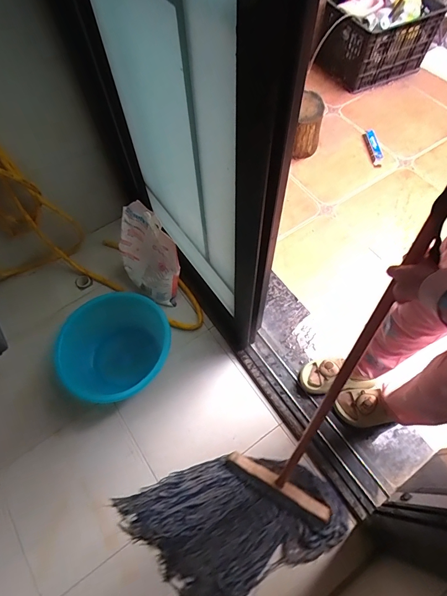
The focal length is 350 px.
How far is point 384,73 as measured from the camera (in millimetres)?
1964

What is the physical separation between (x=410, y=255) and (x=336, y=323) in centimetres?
69.3

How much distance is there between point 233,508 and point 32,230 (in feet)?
3.746

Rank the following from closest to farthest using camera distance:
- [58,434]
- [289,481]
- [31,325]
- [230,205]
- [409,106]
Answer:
[230,205], [289,481], [58,434], [31,325], [409,106]

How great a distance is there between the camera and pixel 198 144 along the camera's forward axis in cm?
70.0

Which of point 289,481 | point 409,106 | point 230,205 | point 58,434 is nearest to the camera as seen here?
point 230,205

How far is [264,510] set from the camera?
3.287 feet

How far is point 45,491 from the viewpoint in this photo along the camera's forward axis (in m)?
1.082

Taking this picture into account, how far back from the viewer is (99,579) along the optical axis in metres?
0.972

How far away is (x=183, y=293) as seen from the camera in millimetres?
1312

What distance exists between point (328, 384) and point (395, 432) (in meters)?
0.255

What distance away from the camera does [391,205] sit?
161.6 cm

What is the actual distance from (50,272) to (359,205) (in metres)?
1.355

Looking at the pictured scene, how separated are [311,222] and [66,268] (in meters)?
1.024

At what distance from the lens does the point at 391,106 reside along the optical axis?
6.197ft

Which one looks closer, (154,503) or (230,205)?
(230,205)

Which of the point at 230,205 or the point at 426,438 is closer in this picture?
the point at 230,205

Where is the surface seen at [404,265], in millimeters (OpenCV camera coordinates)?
(291, -53, 568)

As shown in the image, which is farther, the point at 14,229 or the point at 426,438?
the point at 14,229

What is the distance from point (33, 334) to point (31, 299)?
137mm

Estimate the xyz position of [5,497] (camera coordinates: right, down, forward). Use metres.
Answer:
(-0.664, 0.608, 1.078)

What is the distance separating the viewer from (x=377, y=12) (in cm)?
179.5

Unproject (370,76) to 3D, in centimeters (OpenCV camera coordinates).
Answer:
(80.7, -121.7, 194.1)
